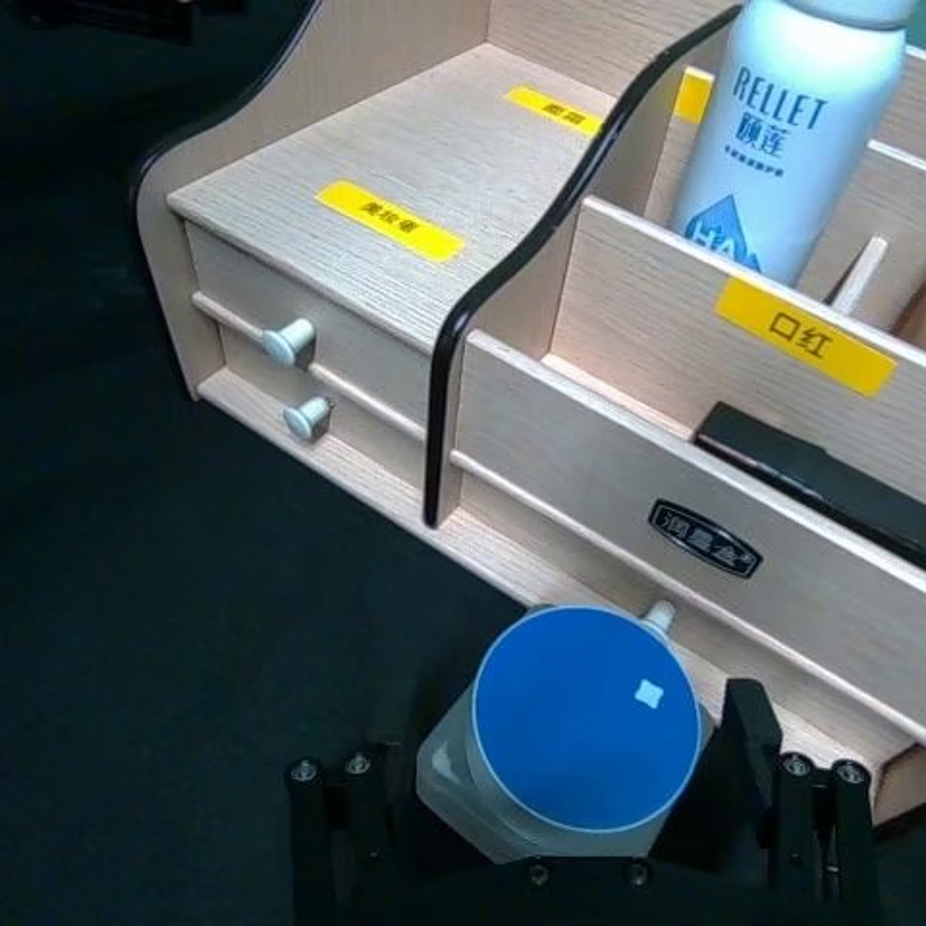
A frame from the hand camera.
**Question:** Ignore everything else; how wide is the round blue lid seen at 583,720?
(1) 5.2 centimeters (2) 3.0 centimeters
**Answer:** 1

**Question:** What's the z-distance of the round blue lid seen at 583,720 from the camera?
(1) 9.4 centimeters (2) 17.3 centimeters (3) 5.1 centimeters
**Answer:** 2

